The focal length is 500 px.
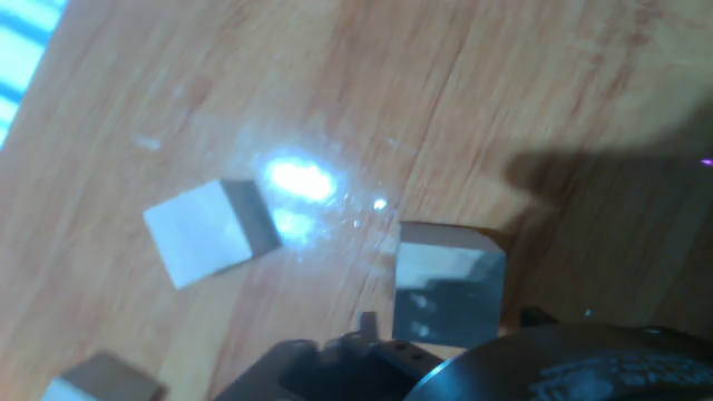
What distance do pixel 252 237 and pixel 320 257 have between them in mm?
53

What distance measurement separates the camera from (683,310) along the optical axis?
0.328 m

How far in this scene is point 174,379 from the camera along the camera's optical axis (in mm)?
349

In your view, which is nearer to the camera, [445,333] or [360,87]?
[445,333]

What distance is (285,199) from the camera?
1.111ft

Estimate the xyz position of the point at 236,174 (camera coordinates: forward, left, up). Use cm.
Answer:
(34.0, 8.6, 1.9)

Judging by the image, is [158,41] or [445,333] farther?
[158,41]

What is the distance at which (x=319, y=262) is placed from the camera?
0.339m

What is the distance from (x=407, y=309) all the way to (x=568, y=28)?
0.700 ft

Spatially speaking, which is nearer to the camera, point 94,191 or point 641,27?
point 641,27

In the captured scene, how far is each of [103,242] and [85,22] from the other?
5.84 inches

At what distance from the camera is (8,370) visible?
1.168ft

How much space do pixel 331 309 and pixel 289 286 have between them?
0.032 metres

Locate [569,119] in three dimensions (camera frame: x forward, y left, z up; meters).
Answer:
(0.327, -0.133, 0.054)

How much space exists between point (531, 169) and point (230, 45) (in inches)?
8.48

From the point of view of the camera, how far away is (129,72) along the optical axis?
340mm

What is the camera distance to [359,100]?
33.3 cm

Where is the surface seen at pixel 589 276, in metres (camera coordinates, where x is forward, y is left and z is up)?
(0.330, -0.148, -0.048)

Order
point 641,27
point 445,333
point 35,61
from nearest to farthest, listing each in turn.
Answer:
point 445,333 < point 641,27 < point 35,61

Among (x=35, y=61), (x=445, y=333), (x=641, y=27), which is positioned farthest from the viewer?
(x=35, y=61)

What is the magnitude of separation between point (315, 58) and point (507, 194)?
15.5 centimetres

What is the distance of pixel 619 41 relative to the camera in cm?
32.3

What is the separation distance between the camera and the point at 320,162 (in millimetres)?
336
